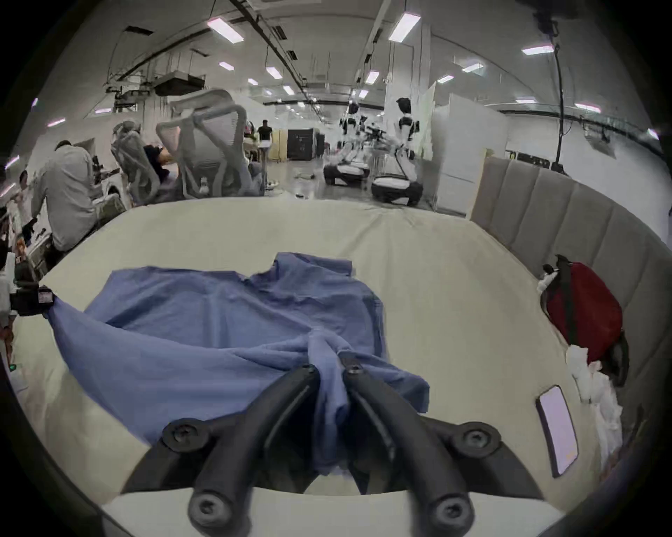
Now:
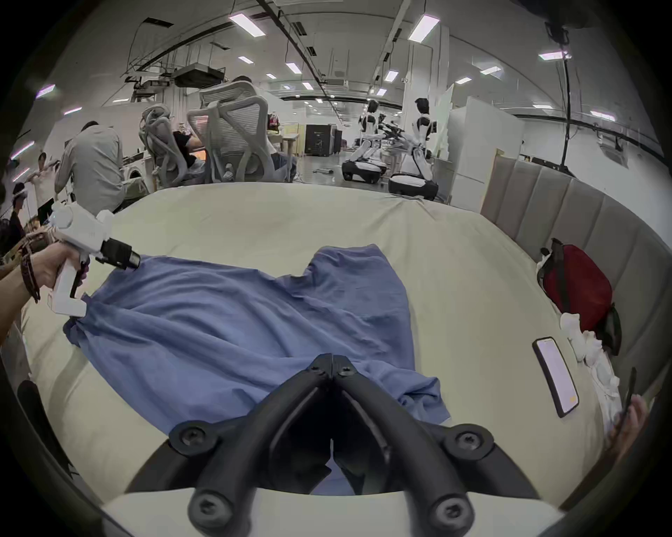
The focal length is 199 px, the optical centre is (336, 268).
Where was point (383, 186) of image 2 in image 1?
[366, 190]
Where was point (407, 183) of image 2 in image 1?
[391, 186]
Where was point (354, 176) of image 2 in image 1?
[336, 180]
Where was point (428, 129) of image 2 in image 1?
[410, 129]
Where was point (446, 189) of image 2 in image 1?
[431, 190]
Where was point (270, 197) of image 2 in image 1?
[229, 217]
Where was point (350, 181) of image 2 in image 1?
[333, 186]
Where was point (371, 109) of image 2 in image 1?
[351, 111]
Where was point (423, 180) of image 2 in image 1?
[407, 182]
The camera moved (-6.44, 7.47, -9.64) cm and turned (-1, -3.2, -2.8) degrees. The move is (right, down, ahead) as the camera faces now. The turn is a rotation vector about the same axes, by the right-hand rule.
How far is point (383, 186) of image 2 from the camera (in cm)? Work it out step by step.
In image 1: (366, 190)
Lens distortion: small
With the camera's turn undone = (366, 190) rotated by (1, 3.2, 2.8) degrees = (382, 187)
Shift in x = 382 - 383 = -1 px, too small to triangulate
Estimated depth ≈ 321.2 cm
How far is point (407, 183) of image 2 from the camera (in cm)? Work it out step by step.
In image 1: (391, 186)
Lens distortion: too large to triangulate
Estimated depth ≈ 242.8 cm
